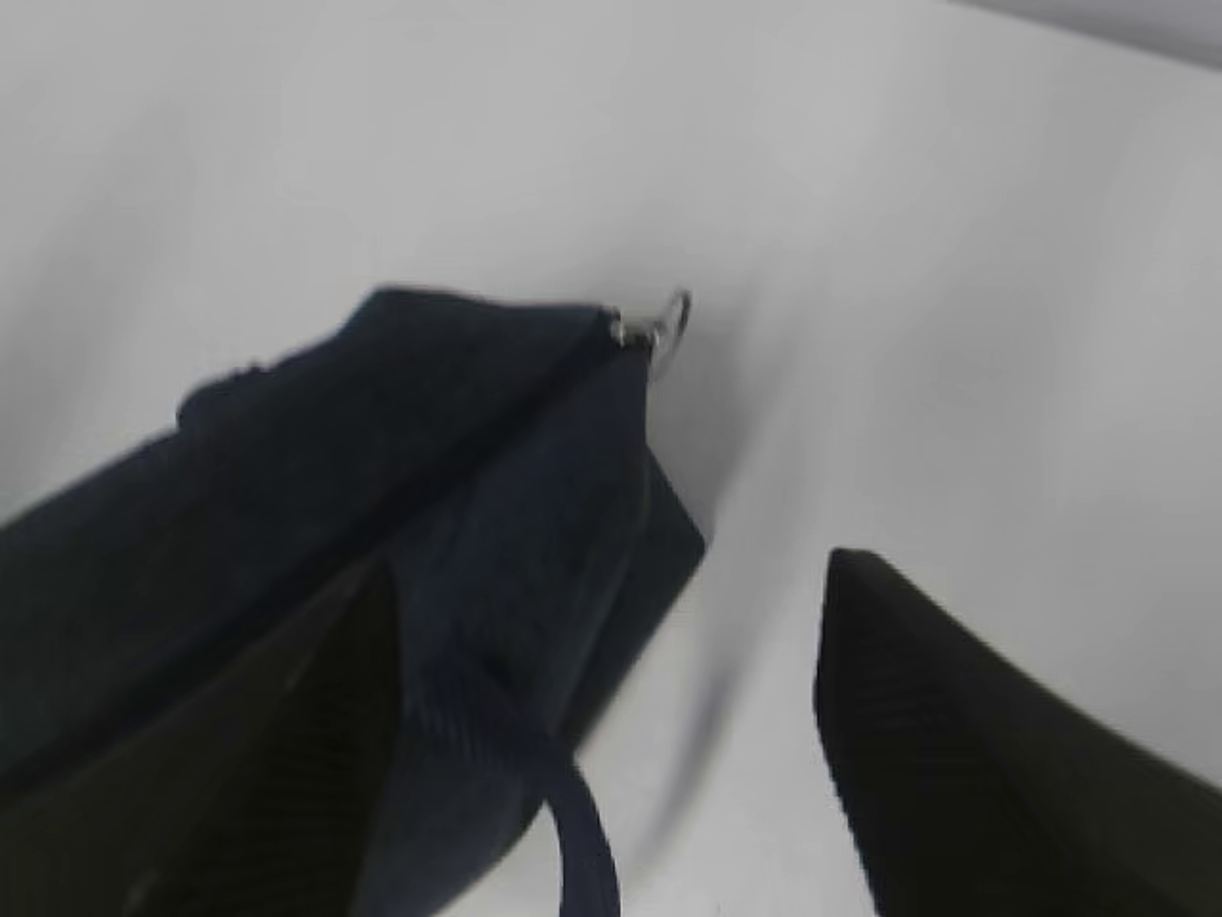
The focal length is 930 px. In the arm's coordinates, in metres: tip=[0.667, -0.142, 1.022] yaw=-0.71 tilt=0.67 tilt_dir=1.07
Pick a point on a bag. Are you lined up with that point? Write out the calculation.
Bag: at (316, 640)
Spot straight below the gripper: (698, 631)
Offset right in the picture ~ -0.024 m
Offset up in the picture ~ -0.002 m
Picture right, in the arm's axes = (cos(yaw), sin(yaw)) = (cos(-0.71), sin(-0.71)) = (0.758, -0.652)
Picture up, in the arm's axes = (-sin(yaw), cos(yaw)) = (0.652, 0.758)
Move = offset right * picture right + offset up * picture up = -0.024 * (0.758, -0.652) + (-0.002) * (0.652, 0.758) = (-0.019, 0.014) m
Target = tip + move = (0.667, -0.142) + (-0.019, 0.014) = (0.648, -0.128) m
Distance to move = sqrt((-0.019)**2 + 0.014**2) = 0.024 m
Lined up (within 0.02 m)? 0.024 >= 0.02, so no
